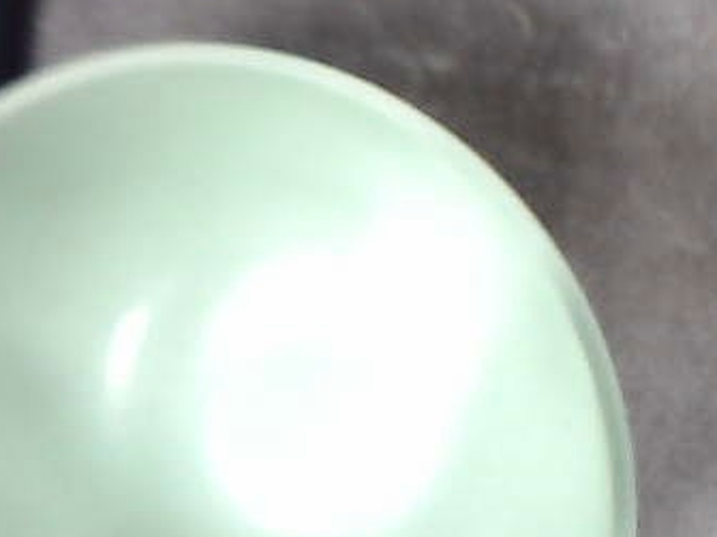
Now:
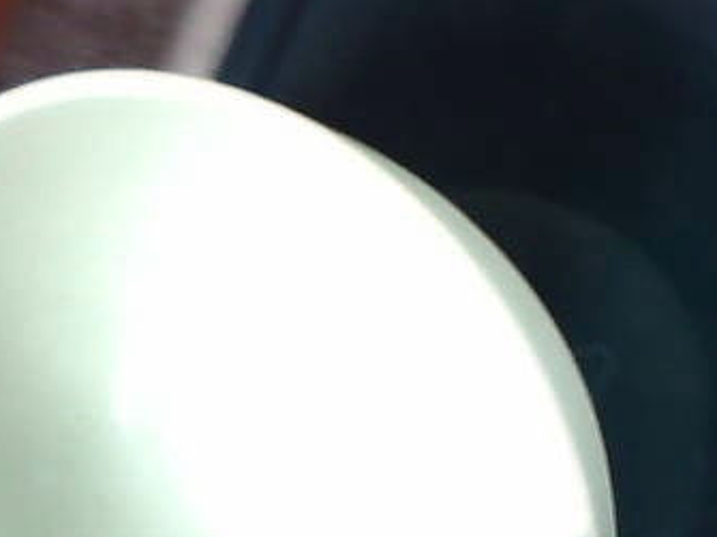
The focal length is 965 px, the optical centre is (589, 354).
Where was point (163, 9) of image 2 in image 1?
out of view
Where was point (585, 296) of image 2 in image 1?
out of view
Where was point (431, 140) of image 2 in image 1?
out of view
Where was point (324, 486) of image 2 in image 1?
out of view
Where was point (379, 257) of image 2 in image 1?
out of view
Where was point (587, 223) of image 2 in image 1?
out of view
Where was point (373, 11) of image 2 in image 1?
out of view
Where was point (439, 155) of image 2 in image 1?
out of view
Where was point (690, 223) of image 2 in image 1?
out of view
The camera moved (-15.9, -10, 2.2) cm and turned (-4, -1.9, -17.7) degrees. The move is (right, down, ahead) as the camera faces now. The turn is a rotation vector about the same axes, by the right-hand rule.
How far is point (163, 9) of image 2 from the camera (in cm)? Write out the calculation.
In image 1: out of view, so can't triangulate
Depth ≈ 20.7 cm
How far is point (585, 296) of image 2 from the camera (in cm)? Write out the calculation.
In image 1: out of view, so can't triangulate
Depth ≈ 19.0 cm
